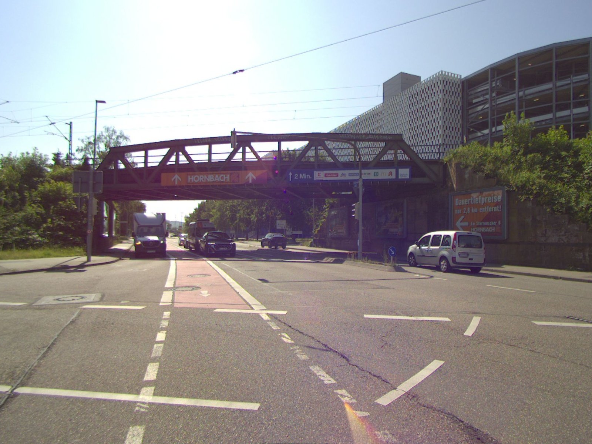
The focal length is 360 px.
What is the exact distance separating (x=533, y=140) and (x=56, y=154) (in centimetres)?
6770

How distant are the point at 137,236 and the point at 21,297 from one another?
1609 cm

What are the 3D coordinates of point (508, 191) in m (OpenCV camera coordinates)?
(11.55, -1.60, 19.84)

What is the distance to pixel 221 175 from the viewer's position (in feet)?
93.5

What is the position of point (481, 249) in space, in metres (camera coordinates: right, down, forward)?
(7.85, 1.14, 15.41)

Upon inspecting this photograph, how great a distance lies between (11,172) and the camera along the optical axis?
91.3ft

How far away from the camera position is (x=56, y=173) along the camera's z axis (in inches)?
1174

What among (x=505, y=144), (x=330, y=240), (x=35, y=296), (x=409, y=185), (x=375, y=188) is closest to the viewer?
(x=35, y=296)

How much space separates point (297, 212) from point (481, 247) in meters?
57.5

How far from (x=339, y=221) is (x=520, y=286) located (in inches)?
1021

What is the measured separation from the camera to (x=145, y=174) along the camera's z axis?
30722mm

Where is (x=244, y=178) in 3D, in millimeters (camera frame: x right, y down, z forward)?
(-3999, -3196, 28111)

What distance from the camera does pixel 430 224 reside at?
25.2 metres

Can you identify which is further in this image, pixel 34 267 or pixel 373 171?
pixel 373 171

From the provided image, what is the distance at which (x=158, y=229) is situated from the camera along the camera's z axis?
86.5 ft

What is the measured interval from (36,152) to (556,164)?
3712 cm

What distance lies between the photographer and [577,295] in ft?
30.3

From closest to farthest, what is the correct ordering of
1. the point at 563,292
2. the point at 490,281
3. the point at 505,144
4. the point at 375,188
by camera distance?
the point at 563,292 < the point at 490,281 < the point at 505,144 < the point at 375,188

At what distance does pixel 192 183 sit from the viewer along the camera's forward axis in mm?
29393

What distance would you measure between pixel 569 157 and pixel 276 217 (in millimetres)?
49531

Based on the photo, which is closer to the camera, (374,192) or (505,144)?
(505,144)

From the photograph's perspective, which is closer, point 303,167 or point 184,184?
point 303,167

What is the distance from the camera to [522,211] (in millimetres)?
19070
